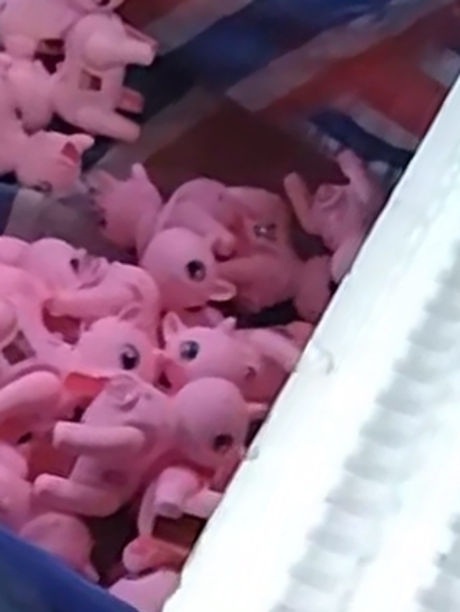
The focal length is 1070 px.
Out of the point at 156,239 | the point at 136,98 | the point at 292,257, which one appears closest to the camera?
the point at 156,239

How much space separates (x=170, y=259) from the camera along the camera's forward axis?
98.0 cm

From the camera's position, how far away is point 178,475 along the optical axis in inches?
32.87

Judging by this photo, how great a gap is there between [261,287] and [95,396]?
26.9cm

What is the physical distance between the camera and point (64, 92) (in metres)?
1.134

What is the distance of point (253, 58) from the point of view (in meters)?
1.087

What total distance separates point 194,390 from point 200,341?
8.5 cm

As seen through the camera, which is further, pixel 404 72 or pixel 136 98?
pixel 136 98

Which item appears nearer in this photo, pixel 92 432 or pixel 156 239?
pixel 92 432

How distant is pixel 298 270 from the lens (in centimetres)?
107.9

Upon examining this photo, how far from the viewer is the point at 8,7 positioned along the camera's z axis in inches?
45.39

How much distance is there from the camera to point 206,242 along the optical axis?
985mm

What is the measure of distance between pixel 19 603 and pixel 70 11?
837mm

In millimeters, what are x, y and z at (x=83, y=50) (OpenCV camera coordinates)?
(-150, -264, 1120)

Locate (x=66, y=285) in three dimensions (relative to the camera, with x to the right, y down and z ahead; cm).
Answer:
(-14.6, -1.8, 97.1)

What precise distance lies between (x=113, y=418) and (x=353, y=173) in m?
0.429

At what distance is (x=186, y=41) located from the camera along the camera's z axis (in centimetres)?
113.8

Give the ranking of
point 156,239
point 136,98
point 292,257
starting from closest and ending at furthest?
point 156,239
point 292,257
point 136,98

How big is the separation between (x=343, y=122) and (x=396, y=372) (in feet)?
2.774

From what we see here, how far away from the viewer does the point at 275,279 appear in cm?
106.5

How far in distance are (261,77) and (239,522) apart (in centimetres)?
90.2

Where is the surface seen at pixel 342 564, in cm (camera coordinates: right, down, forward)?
(2.9, 6.7, 27.3)
